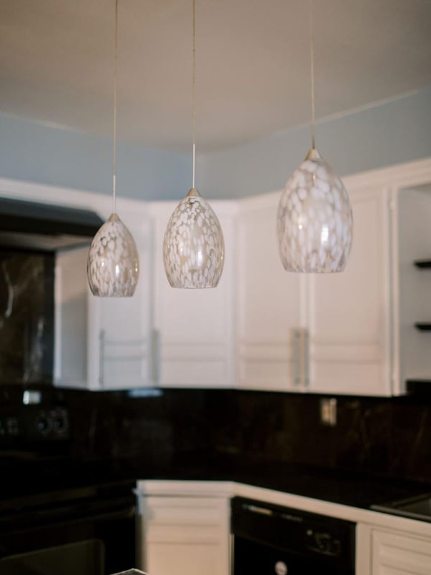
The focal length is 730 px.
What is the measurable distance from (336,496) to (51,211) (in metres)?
1.83

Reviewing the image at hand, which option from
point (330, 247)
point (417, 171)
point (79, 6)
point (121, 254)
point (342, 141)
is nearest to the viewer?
point (330, 247)

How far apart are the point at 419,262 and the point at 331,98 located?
2.85 ft

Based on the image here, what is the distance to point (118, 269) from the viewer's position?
201cm

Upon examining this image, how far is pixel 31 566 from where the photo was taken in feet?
9.75

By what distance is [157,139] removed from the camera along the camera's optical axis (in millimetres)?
4030

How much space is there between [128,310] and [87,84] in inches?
46.1

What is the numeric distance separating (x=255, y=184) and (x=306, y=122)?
1.62ft

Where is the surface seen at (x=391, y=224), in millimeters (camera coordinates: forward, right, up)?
(3193, 763, 275)

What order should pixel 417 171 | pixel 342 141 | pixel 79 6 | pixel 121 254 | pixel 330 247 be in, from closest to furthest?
pixel 330 247 → pixel 121 254 → pixel 79 6 → pixel 417 171 → pixel 342 141

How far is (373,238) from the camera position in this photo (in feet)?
10.6

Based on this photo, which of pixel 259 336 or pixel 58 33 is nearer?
pixel 58 33

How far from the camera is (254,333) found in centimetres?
375

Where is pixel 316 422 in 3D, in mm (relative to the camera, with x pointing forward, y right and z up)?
(3764, 517, -691)

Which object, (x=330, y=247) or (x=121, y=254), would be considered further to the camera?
(x=121, y=254)

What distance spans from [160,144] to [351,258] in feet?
4.63

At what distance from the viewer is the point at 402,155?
343 cm

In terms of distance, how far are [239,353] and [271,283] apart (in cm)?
42

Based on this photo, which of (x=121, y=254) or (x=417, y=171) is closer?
(x=121, y=254)

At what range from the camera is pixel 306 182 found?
155 centimetres

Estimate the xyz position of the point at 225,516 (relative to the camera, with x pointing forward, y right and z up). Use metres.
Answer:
(3.40, 0.05, -1.06)

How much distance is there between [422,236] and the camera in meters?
3.29

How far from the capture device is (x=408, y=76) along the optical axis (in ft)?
10.4
